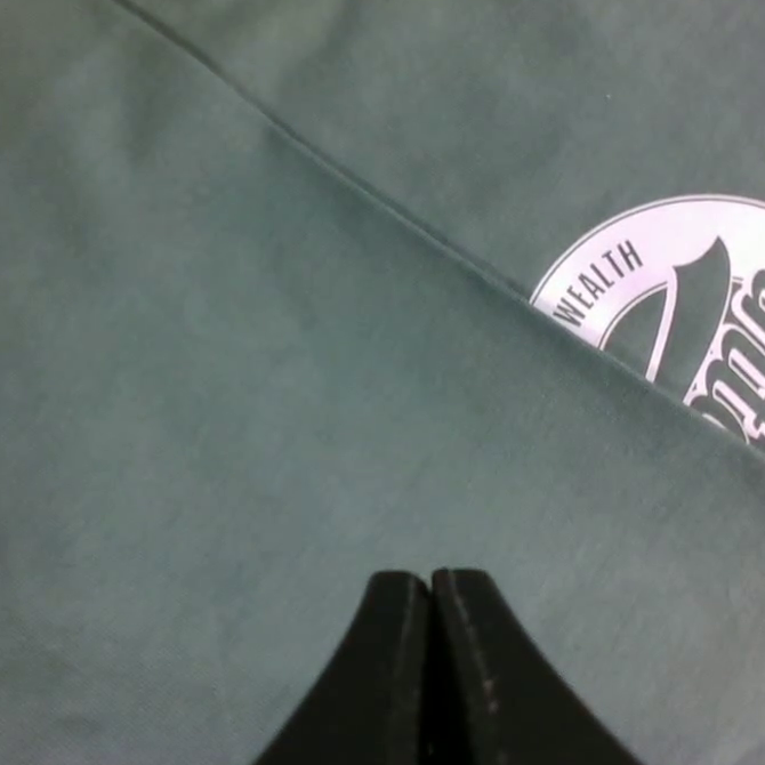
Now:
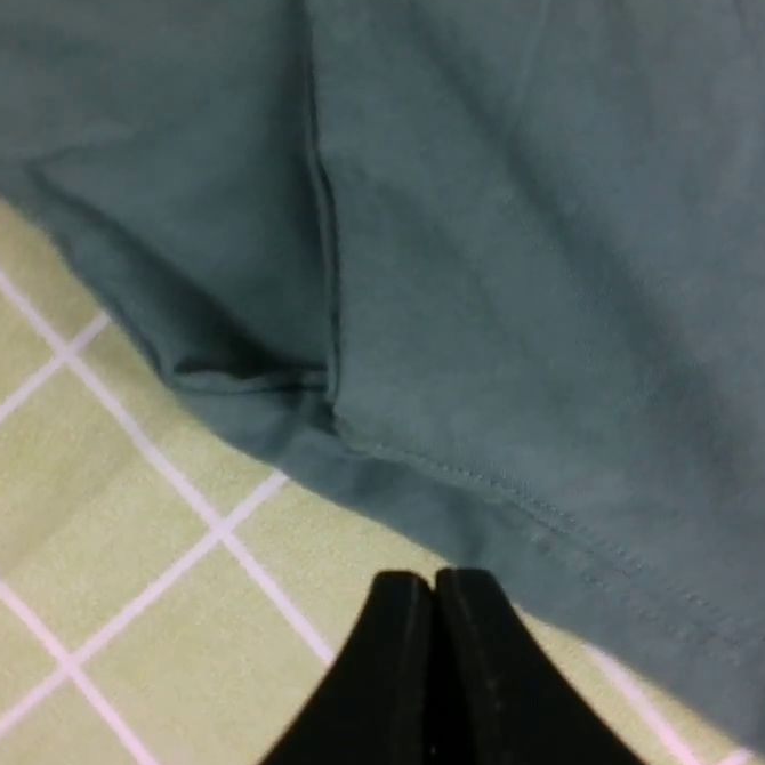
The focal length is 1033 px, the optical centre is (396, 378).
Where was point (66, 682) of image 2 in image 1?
out of view
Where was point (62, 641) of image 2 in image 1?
out of view
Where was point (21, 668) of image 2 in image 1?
out of view
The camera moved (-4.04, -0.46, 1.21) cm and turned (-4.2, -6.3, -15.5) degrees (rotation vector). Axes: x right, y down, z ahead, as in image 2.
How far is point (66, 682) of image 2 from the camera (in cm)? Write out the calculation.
In image 1: out of view, so can't triangulate
Depth ≈ 20.5 cm
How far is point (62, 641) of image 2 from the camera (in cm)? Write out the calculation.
In image 1: out of view, so can't triangulate
Depth ≈ 20.6 cm
